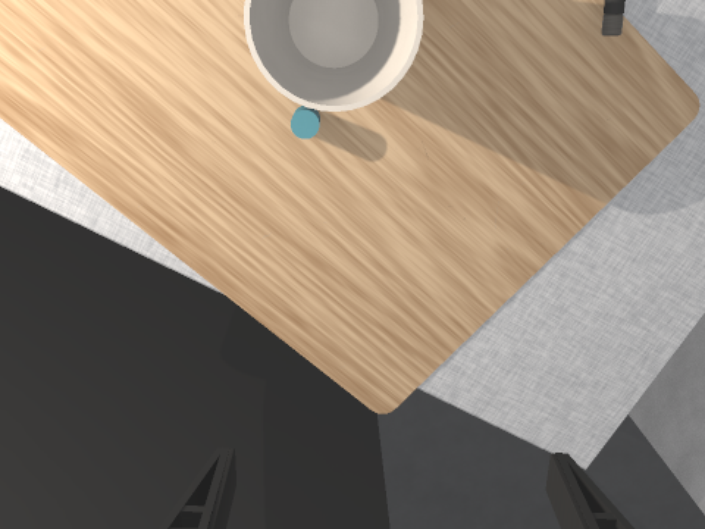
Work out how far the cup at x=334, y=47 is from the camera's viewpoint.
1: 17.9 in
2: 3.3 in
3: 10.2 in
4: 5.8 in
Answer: 1
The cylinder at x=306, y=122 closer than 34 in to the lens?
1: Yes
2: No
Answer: 1
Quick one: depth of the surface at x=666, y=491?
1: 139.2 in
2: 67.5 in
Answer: 2
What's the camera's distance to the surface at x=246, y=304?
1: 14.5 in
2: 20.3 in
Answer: 2
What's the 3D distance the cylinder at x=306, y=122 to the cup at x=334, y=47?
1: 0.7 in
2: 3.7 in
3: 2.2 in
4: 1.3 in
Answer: 3
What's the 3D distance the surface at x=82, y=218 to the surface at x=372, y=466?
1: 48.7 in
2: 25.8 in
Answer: 2
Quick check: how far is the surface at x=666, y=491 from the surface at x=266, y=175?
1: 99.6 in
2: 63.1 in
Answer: 2
